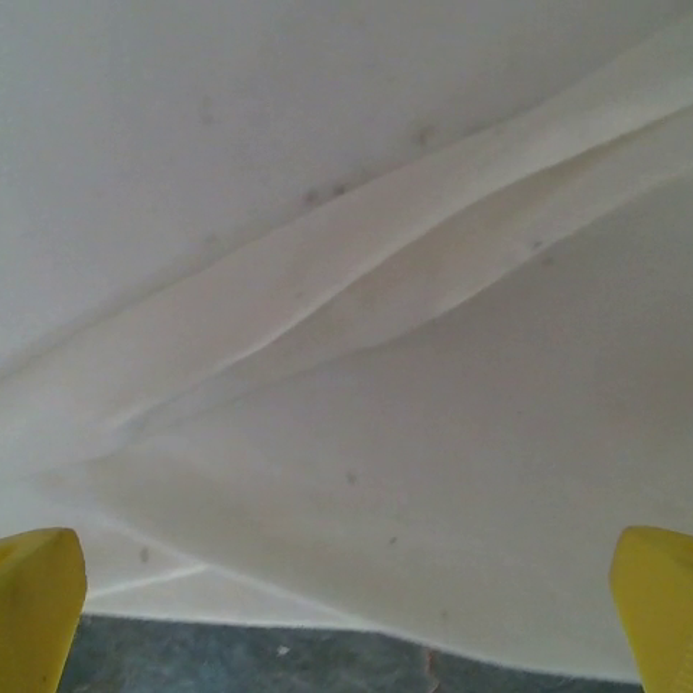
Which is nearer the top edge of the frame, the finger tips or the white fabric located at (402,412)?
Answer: The white fabric located at (402,412)
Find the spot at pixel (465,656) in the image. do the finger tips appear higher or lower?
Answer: Higher
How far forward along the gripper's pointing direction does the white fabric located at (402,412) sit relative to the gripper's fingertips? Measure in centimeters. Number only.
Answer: 4.3
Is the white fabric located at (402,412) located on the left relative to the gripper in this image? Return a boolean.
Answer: False
